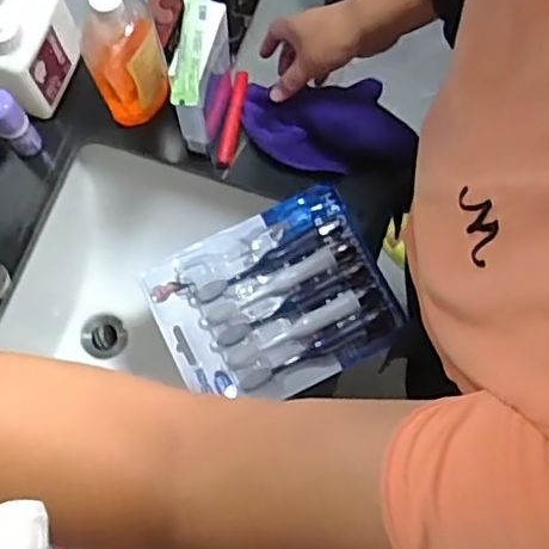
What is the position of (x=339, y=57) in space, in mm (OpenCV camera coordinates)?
(62, -206, 673)

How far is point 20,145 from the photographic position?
780 millimetres

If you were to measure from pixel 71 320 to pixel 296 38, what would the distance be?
46.2 centimetres

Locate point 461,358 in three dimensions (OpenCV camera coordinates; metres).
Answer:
(0.089, 0.040, 0.332)

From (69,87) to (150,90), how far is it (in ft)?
0.388

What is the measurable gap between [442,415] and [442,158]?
15.8 centimetres

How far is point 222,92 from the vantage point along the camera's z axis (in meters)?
0.818

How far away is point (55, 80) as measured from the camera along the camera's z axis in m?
0.800

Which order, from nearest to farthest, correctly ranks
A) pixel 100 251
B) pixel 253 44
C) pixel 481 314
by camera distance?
pixel 481 314
pixel 100 251
pixel 253 44

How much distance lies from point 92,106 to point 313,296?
0.350 m

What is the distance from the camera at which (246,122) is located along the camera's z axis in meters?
0.803

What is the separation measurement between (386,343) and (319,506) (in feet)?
1.512

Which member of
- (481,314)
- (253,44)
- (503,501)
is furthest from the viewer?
(253,44)

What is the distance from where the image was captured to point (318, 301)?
73.0cm

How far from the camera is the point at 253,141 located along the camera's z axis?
0.807 m

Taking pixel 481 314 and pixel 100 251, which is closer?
pixel 481 314

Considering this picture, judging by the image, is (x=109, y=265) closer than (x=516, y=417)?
No

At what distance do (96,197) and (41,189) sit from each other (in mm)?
72

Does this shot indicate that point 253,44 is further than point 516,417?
Yes

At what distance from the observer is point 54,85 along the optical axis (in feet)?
2.627

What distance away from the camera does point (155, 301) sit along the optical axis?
74.9cm

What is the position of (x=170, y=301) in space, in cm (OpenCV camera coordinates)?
(-11.2, 2.9, 74.9)

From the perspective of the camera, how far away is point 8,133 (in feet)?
2.450
